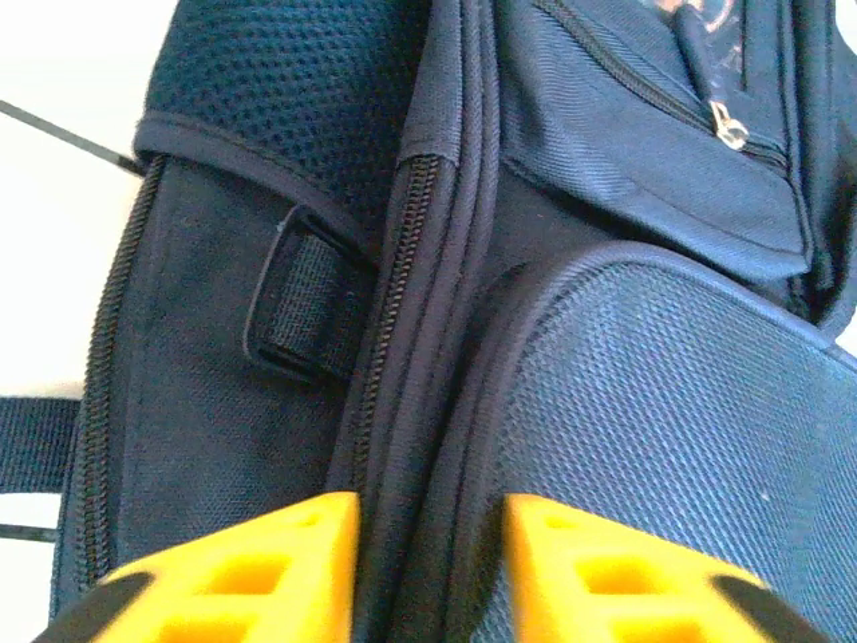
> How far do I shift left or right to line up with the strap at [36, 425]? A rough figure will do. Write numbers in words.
left by ten centimetres
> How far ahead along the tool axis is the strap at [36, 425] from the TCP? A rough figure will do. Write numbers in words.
four centimetres
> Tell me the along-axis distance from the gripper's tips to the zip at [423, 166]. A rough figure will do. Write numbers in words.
four centimetres
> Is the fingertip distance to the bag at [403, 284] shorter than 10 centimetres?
yes
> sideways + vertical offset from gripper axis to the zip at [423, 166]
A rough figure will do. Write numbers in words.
left by zero centimetres and up by five centimetres
